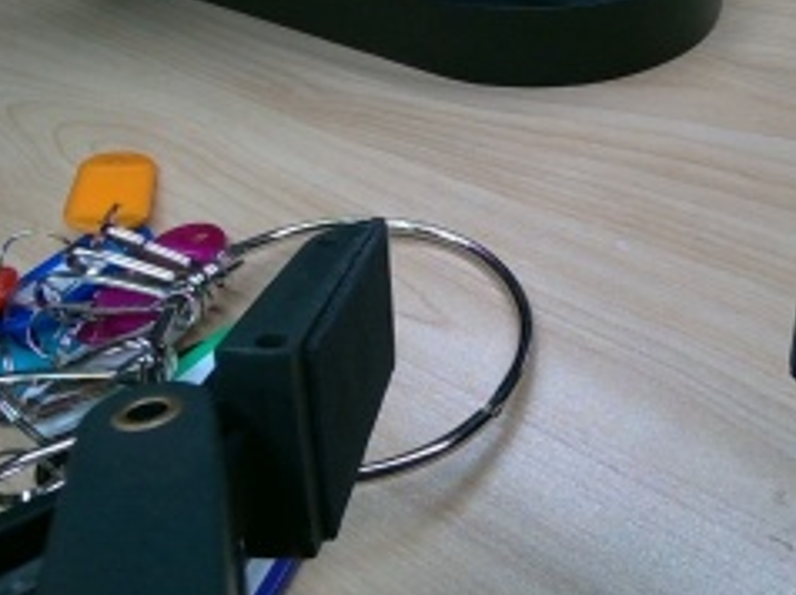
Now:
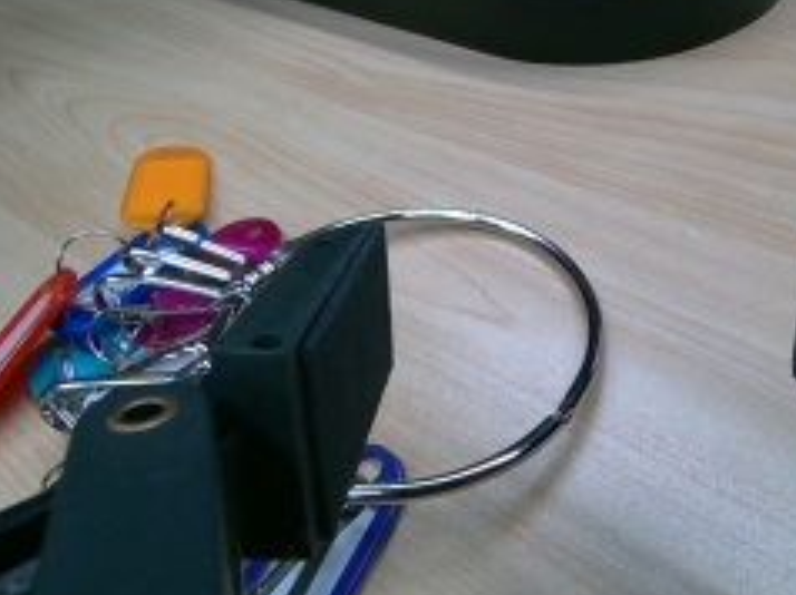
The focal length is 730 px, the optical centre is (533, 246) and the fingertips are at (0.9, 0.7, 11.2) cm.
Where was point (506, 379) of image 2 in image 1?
[440, 377]
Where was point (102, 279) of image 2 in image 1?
[42, 278]
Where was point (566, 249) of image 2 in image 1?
[503, 258]
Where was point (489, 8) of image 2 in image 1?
[438, 30]
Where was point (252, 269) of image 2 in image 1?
[197, 270]
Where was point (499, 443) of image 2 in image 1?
[430, 435]
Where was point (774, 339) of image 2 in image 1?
[693, 343]
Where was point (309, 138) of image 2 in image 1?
[256, 148]
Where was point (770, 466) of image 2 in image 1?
[685, 457]
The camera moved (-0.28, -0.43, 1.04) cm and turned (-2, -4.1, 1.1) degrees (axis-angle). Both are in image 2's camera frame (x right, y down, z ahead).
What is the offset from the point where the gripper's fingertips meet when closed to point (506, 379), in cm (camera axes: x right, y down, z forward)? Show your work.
In image 1: (440, 377)
Lens distortion: small
With the camera's turn undone = (440, 377) rotated by (2, 4.1, -1.1) degrees = (495, 351)
Parallax in y = 351 - 379 = -28 px
Pixels from centre = 351 - 246 = 105 px
Depth = (focal length * move down - pixels from centre * move ahead) / parallax = (730 * (-0.43) - 105 * 1.04) / (-28) = (-313.9 - 109.2) / (-28) = -423.1 / (-28) = 15.1 cm
Right of the camera = (x - centre x) * depth / focal length = (506 - 533) * 15.1 / 730 = -0.6 cm
Down from the camera = (y - centre y) * depth / focal length = (379 - 246) * 15.1 / 730 = 2.8 cm
From the fingertips = (right, down, depth) - fingertips = (-0.6, 2.8, 15.1) - (0.9, 0.7, 11.2) = (-1.5, 2.1, 3.9) cm
Between the fingers? no
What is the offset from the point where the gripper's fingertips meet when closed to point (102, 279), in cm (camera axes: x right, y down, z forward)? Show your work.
In image 1: (42, 278)
Lens distortion: small
With the camera's turn undone = (42, 278) rotated by (2, 4.1, -1.1) degrees = (115, 260)
Parallax in y = 260 - 279 = -19 px
Pixels from centre = 260 - 246 = 14 px
Depth = (focal length * move down - pixels from centre * move ahead) / parallax = (730 * (-0.43) - 14 * 1.04) / (-19) = (-313.9 - 14.56) / (-19) = -328.46 / (-19) = 17.3 cm
Right of the camera = (x - centre x) * depth / focal length = (102 - 533) * 17.3 / 730 = -10.2 cm
Down from the camera = (y - centre y) * depth / focal length = (279 - 246) * 17.3 / 730 = 0.8 cm
From the fingertips = (right, down, depth) - fingertips = (-10.2, 0.8, 17.3) - (0.9, 0.7, 11.2) = (-11.1, 0.1, 6.1) cm
Between the fingers? no
